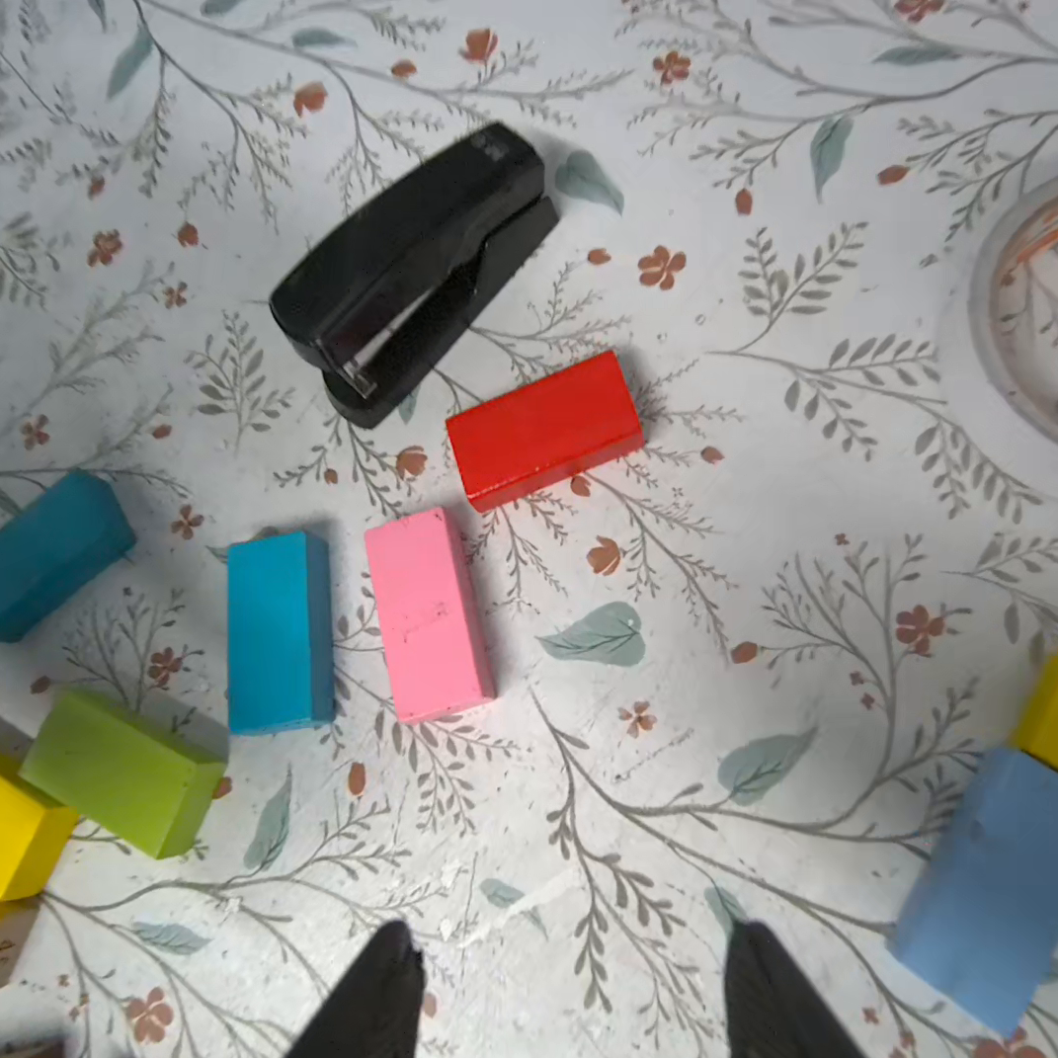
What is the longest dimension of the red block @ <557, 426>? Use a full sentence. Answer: The overall length of the red block @ <557, 426> works out to 60 millimetres.
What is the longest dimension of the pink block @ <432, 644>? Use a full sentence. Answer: The overall length of the pink block @ <432, 644> works out to 61 millimetres.
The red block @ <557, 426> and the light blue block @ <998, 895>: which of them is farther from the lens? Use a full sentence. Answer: In this photo, of the red block @ <557, 426> and the light blue block @ <998, 895>, the more distant one is the red block.
